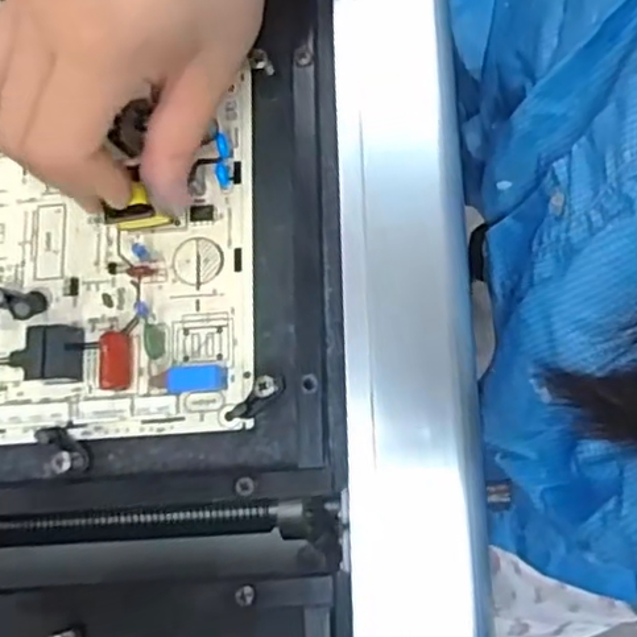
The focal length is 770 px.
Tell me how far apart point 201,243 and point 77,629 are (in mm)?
146

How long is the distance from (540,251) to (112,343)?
0.565 feet

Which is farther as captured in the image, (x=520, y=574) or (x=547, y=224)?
(x=520, y=574)

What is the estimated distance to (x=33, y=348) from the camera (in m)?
0.306

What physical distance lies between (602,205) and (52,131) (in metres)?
0.178

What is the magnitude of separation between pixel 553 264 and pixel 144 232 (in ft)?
0.533

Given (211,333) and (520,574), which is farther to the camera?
(520,574)

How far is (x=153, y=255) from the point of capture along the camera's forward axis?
31.6cm

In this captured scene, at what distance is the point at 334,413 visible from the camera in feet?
0.969

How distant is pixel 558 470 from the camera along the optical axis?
1.046 feet

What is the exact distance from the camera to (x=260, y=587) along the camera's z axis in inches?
11.05

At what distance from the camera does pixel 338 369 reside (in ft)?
0.985

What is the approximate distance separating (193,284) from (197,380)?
0.125 ft

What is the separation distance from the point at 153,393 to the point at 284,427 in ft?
0.169

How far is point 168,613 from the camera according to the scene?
0.290 m

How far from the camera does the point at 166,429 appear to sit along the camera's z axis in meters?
0.305

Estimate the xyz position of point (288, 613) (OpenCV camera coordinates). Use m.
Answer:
(-0.008, 0.101, 0.279)

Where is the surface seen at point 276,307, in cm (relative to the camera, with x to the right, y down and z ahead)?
(-1.5, -0.5, 30.6)

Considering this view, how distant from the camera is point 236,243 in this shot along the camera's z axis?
31.2 cm

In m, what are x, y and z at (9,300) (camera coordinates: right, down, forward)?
(-0.116, -0.009, 0.315)
